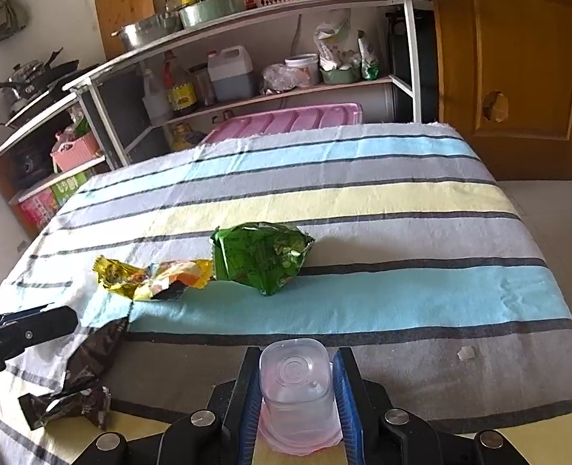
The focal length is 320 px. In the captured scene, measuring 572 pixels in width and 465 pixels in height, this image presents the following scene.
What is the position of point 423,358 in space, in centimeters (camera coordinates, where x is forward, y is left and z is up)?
(13.6, -6.8, -6.0)

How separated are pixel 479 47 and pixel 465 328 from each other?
1.085 metres

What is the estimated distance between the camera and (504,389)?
0.110m

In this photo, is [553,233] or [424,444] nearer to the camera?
[424,444]

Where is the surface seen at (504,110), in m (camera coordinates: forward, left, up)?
(0.900, -0.783, 0.483)

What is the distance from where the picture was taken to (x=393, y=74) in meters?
1.061

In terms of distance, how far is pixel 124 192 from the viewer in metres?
0.384

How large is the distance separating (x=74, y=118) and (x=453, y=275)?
1237 mm

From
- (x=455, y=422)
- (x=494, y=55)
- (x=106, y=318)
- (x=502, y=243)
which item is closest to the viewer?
(x=455, y=422)

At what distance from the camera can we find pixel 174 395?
148 mm

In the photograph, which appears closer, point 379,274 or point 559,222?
point 379,274

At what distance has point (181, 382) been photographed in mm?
154

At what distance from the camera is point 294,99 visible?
1150 millimetres

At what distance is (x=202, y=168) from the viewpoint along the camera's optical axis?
0.372 metres

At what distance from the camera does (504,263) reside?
16.9 cm

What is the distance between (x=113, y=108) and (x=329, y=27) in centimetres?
77.8

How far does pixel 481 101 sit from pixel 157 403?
1215mm

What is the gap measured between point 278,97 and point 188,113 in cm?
36.1

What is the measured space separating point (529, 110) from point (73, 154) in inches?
65.92

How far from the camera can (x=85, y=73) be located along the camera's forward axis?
95.7cm

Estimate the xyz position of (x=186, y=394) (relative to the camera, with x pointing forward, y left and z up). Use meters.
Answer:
(0.148, 0.055, -0.085)

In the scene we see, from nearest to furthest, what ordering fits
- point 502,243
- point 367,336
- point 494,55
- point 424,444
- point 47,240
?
1. point 424,444
2. point 367,336
3. point 502,243
4. point 47,240
5. point 494,55

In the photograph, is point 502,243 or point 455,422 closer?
point 455,422
